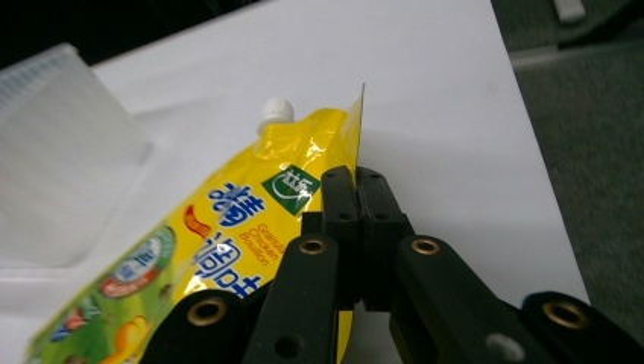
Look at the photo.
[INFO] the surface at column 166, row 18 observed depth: 1.34 meters
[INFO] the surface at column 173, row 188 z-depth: 0.24 meters
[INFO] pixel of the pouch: column 228, row 228
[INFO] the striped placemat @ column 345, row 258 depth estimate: No striped placemat in this image
